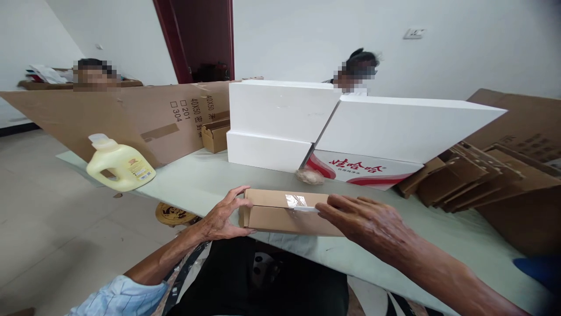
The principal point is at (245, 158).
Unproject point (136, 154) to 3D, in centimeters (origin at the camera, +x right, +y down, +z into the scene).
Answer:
(-41.3, -2.2, 52.2)

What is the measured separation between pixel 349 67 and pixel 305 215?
119.1cm

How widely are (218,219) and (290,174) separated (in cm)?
45.6

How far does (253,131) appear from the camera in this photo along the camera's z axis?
21.88 inches

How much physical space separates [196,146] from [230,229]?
2.163ft

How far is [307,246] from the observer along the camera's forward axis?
0.400 metres

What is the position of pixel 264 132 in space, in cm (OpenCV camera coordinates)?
(7.5, -13.7, 54.5)

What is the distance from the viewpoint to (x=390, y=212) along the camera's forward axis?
19.2 cm

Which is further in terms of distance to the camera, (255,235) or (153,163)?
(153,163)

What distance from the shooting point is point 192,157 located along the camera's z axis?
0.726 meters

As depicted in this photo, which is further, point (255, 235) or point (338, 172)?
point (338, 172)

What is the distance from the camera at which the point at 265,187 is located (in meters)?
0.567

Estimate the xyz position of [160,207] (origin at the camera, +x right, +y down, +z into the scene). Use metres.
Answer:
(-0.477, 0.363, 0.777)

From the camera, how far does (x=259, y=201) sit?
316 mm

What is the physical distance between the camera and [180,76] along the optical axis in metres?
1.900

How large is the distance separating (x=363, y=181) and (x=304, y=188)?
25.7 cm

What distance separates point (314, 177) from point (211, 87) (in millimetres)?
721

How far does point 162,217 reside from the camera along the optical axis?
721mm

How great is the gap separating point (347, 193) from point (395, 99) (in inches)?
17.74

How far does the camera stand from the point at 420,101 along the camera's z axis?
39.9 cm
